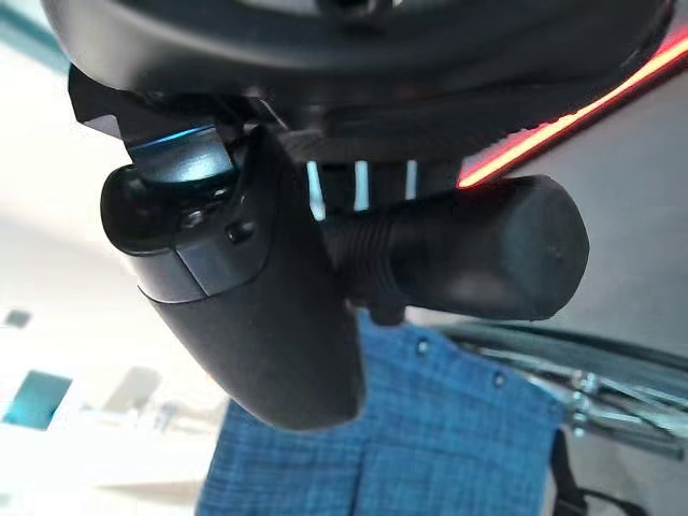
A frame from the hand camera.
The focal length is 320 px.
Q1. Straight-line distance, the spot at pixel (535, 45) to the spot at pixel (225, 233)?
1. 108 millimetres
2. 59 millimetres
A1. 2

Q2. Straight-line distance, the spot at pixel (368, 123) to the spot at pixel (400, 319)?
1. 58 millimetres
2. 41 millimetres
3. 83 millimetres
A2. 1

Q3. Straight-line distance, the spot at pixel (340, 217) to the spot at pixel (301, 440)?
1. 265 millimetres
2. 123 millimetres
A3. 2

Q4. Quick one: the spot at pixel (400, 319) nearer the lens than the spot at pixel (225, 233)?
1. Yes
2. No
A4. 2

